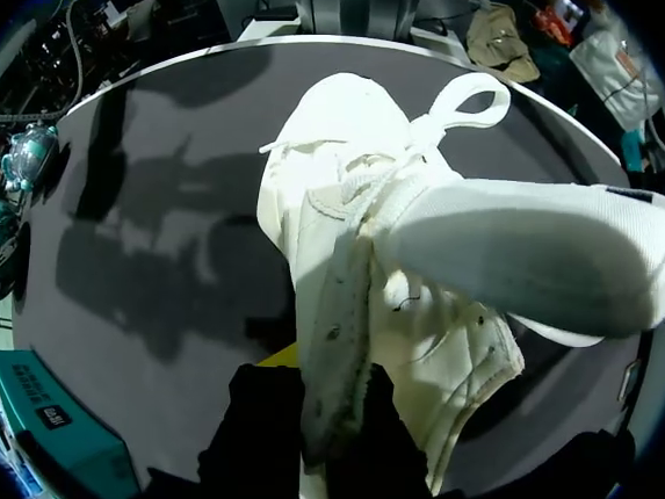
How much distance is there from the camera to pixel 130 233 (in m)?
0.21

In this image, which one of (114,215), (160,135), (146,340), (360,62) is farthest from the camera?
(360,62)

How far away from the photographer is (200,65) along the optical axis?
0.27 metres

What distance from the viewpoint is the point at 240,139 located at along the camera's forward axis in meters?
0.23

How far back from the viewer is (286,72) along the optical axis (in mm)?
258

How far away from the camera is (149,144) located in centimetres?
24.0

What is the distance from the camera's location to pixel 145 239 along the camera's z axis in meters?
0.21

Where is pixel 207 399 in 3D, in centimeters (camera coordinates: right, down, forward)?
(-11.9, 14.4, 18.0)

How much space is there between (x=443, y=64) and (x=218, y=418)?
0.54m

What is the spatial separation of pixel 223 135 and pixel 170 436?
0.35 meters

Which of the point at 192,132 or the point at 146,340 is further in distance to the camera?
the point at 192,132

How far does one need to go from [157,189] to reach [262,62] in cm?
22.9

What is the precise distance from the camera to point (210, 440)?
17.0cm

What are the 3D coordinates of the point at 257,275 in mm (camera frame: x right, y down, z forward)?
(-65, 22, 205)

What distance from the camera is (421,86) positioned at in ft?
0.83

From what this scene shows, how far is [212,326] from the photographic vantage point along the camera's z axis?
7.69 inches

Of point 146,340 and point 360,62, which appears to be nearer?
point 146,340

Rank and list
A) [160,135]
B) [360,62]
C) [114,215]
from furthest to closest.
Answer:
[360,62] → [160,135] → [114,215]

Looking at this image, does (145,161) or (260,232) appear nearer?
(260,232)

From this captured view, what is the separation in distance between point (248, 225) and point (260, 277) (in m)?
0.05

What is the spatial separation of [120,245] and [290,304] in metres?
0.22

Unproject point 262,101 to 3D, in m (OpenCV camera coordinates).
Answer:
(-0.081, -0.177, 0.246)

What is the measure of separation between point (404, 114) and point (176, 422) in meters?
0.42
